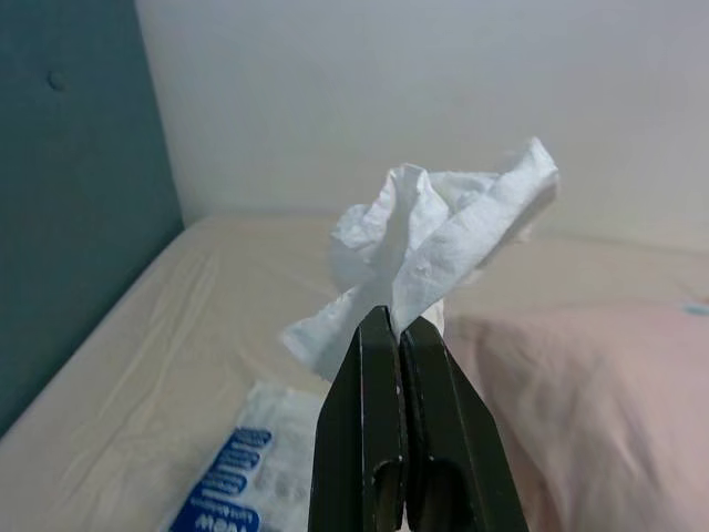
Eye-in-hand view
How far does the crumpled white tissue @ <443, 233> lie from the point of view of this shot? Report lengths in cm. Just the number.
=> 10.3
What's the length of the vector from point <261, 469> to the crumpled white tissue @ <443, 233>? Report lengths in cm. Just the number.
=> 44.2
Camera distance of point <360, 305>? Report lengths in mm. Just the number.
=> 128
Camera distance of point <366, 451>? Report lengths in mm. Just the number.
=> 64
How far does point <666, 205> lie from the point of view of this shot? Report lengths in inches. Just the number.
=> 32.3
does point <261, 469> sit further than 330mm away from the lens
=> yes
